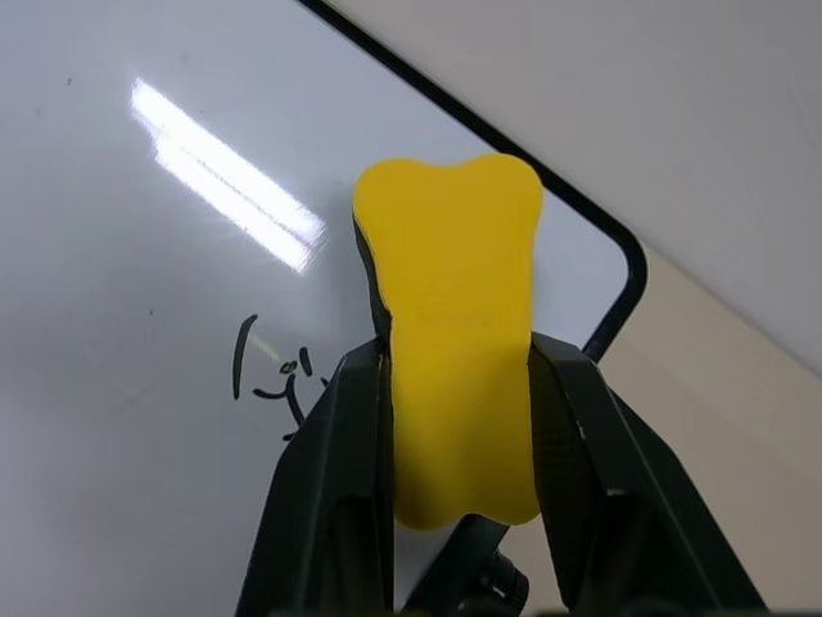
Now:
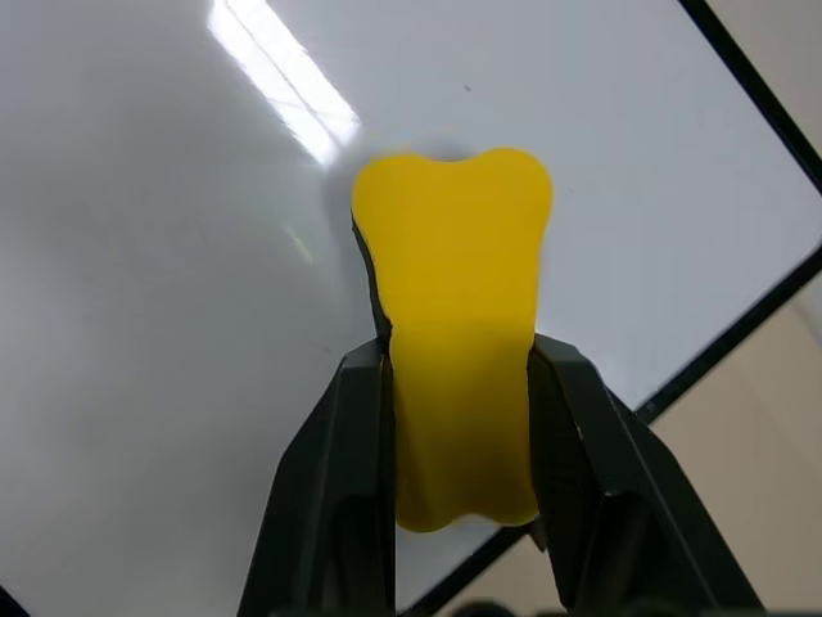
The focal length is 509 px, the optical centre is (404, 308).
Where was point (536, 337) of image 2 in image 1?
on the gripper
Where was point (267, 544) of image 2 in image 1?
on the gripper
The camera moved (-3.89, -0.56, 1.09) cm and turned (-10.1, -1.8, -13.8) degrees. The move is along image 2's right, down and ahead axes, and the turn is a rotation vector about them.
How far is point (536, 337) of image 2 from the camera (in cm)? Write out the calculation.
Match in image 1: it moves with the camera, so can't triangulate
Depth by eye: about 9.4 cm
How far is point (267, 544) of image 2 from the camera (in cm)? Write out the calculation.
Match in image 1: it moves with the camera, so can't triangulate
Depth by eye: about 6.0 cm
